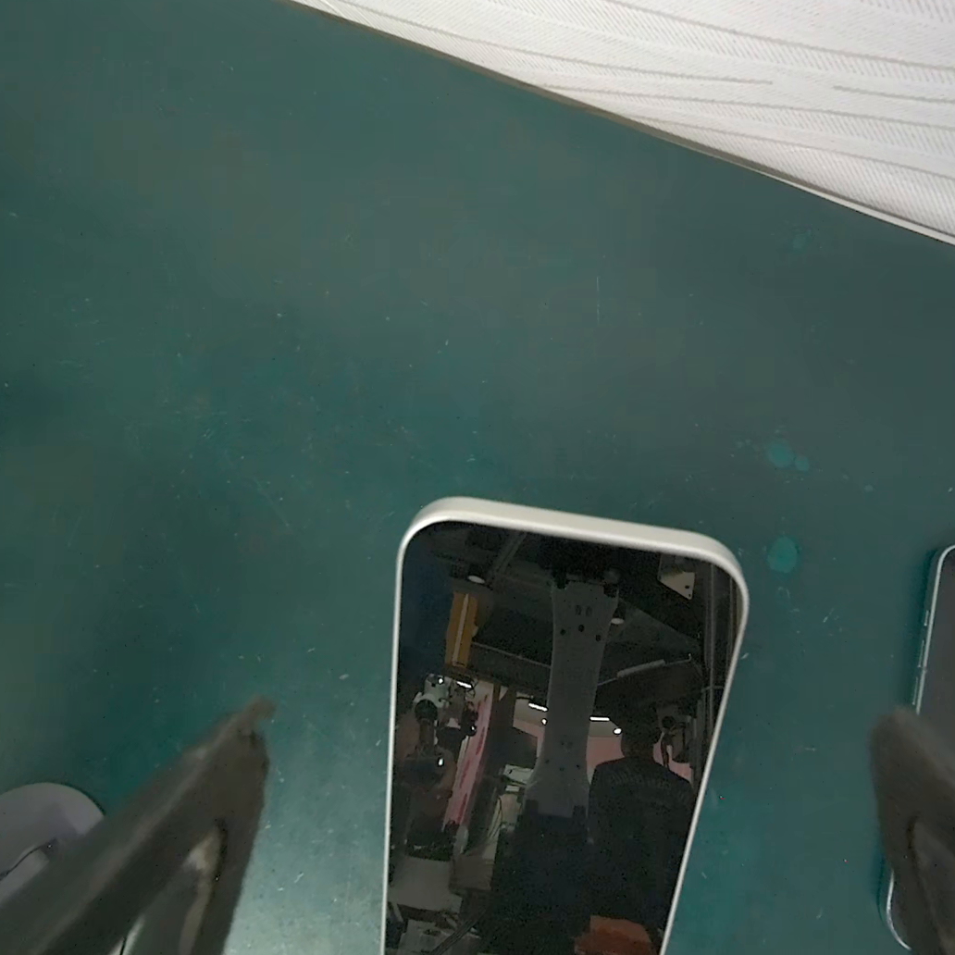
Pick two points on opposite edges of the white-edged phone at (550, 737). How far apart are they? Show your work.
Actual size ≈ 7.1 cm
Edges: (390, 729), (714, 746)
Apparent size = √((714 - 390)² + (746 - 729)²) = 324 px
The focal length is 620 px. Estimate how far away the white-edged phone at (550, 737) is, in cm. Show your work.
Distance from the camera = focal length × actual size / apparent size = 620 × 7.1 / 324 = 13.6 cm
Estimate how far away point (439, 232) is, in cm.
32.2
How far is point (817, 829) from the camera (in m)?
0.250
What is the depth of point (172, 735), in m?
0.252
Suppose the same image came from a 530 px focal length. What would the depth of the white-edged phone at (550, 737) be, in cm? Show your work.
Distance from the camera = focal length × actual size / apparent size = 530 × 7.1 / 324 = 11.6 cm
